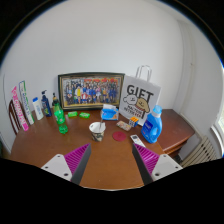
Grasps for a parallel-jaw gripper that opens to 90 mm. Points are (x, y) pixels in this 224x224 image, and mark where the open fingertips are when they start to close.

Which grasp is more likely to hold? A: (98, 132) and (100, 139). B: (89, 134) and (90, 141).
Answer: A

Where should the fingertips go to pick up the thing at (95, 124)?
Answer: [[89, 134], [104, 134]]

